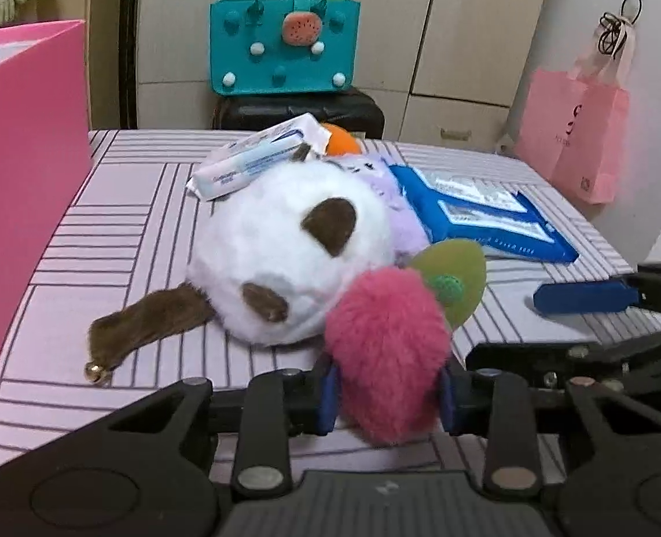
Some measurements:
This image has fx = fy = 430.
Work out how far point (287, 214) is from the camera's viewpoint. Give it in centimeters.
Approx. 15.0 centimeters

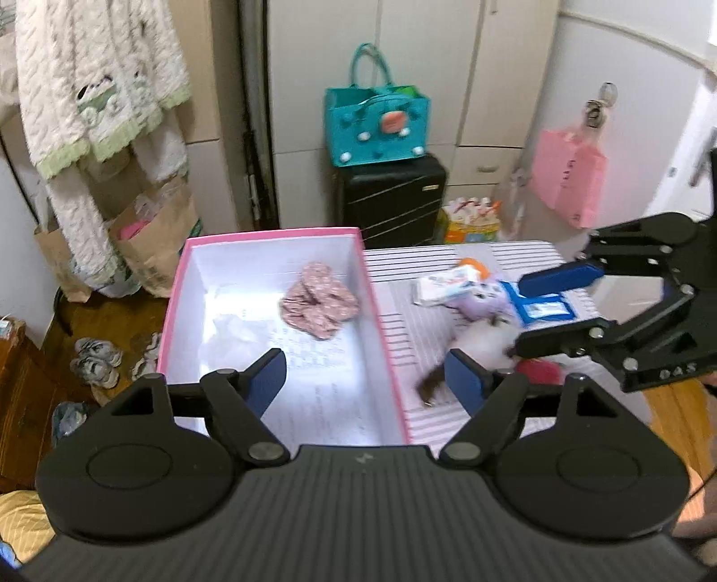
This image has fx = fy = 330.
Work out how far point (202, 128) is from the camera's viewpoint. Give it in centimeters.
Approx. 99.1 centimeters

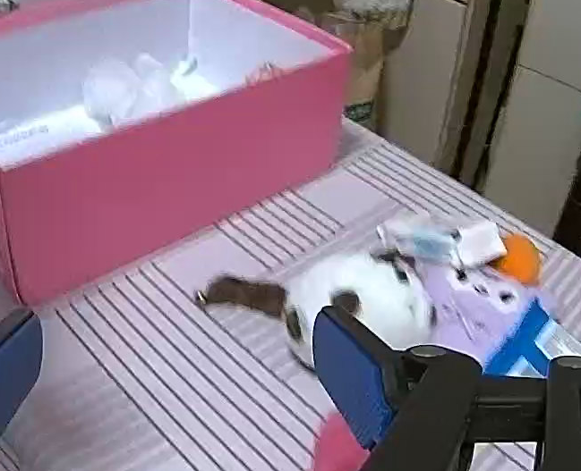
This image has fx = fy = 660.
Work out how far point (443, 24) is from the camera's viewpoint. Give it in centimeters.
Approx. 135.0 centimeters

